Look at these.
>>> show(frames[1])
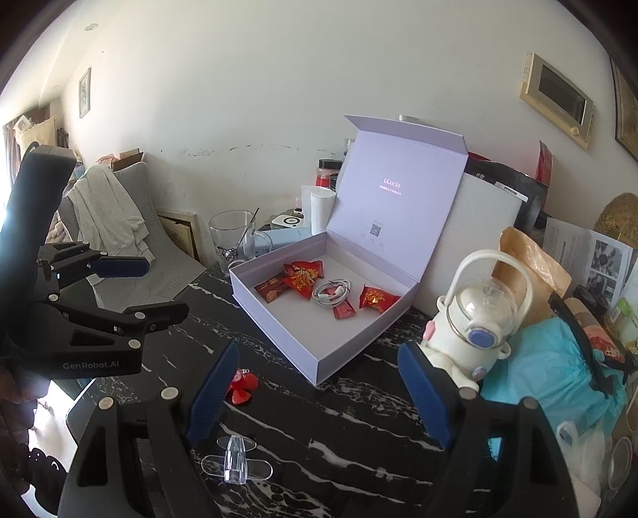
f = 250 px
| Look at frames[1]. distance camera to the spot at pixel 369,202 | 42 cm |
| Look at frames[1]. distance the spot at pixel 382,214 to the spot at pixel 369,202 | 3 cm |
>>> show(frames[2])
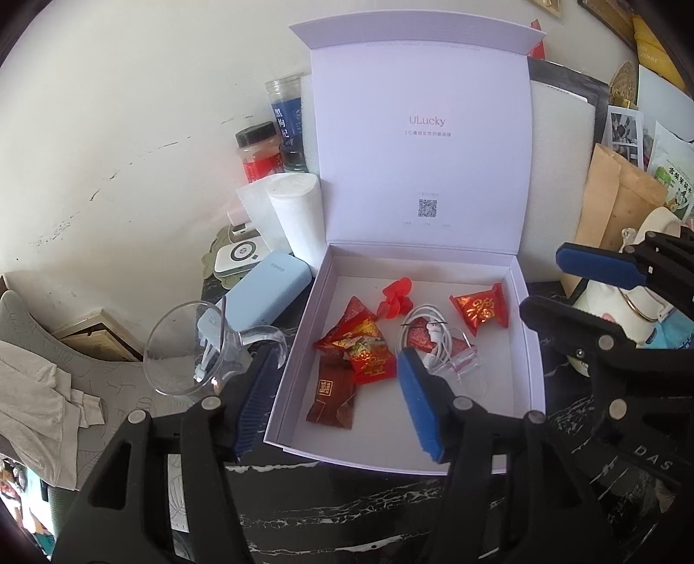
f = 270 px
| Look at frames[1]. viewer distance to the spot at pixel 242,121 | 62 cm |
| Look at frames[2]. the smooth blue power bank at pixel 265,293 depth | 31 cm |
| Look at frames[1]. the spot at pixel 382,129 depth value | 36 cm |
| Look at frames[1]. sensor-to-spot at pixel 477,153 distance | 43 cm |
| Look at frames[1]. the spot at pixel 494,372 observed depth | 25 cm |
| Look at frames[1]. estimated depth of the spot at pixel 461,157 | 30 cm |
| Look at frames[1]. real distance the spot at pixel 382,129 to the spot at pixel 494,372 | 42 cm |
